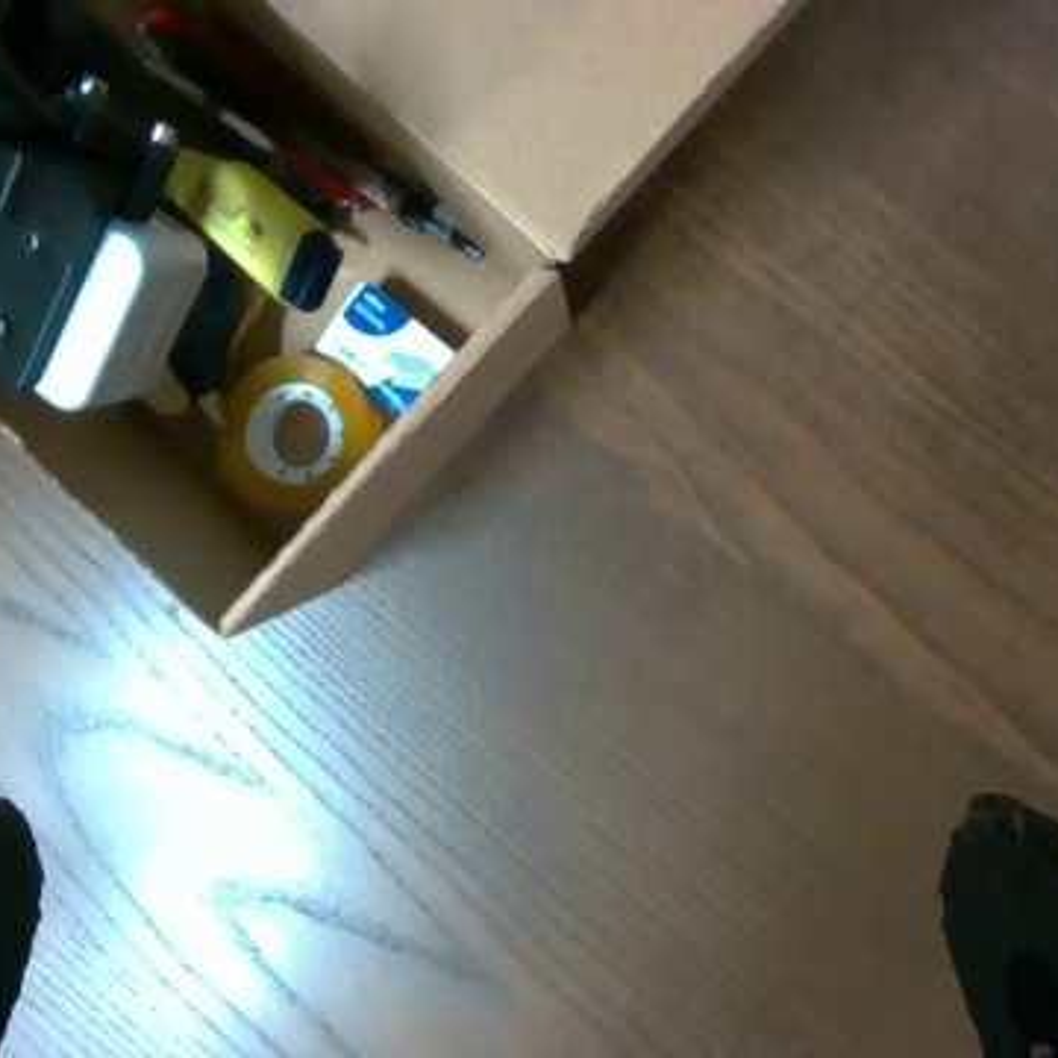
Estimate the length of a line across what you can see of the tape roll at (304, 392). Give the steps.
True size ≈ 5.9 cm
Opposite edges: (235, 487), (351, 371)
Size in the image = √((351 - 235)² + (487 - 371)²) = 164 px
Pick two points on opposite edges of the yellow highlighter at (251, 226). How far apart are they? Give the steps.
True size ≈ 2.5 cm
Opposite edges: (226, 255), (283, 191)
Size in the image = √((283 - 226)² + (255 - 191)²) = 86 px
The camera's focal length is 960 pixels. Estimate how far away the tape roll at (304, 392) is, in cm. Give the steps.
Distance from the camera = focal length · true size / size in the image = 960 · 5.9 / 164 = 34.5 cm
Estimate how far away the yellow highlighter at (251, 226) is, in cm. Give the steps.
Distance from the camera = focal length · true size / size in the image = 960 · 2.5 / 86 = 27.9 cm
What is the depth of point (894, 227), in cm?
32.2
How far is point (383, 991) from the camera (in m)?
0.36
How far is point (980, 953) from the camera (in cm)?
8.7
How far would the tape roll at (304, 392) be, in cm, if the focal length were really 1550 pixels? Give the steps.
Distance from the camera = focal length · true size / size in the image = 1550 · 5.9 / 164 = 55.8 cm
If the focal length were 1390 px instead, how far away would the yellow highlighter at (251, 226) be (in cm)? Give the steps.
Distance from the camera = focal length · true size / size in the image = 1390 · 2.5 / 86 = 40.4 cm
